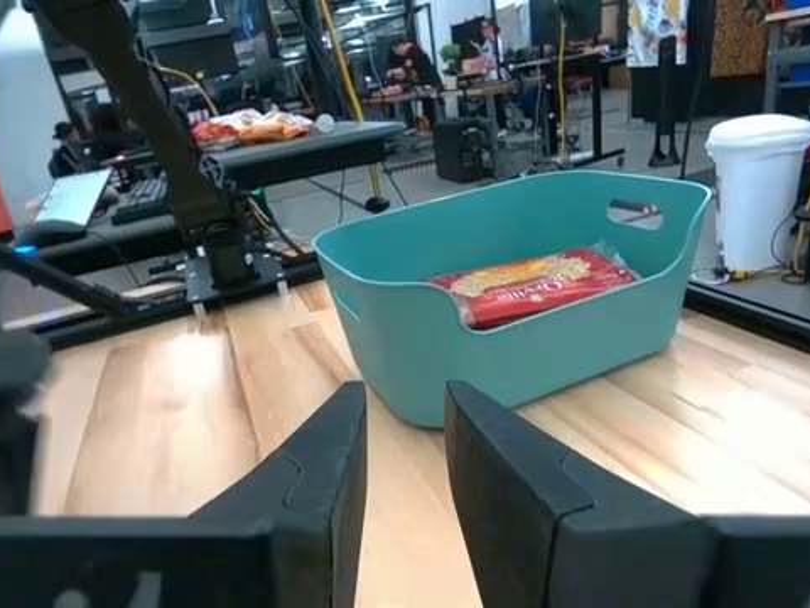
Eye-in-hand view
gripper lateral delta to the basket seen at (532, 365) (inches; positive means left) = -4
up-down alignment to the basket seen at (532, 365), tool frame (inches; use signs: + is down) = 4
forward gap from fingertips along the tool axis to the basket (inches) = 9
